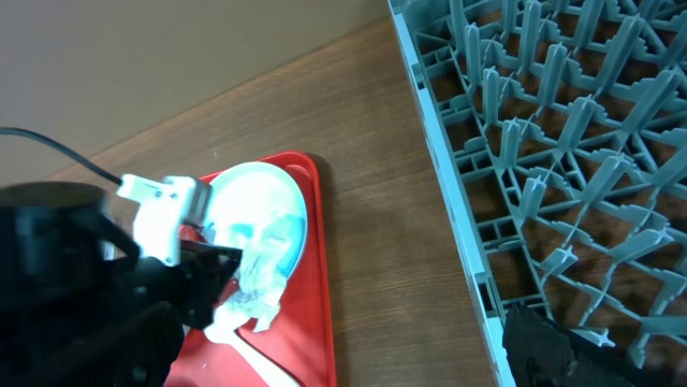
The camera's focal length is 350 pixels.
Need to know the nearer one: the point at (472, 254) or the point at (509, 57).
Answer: The point at (472, 254)
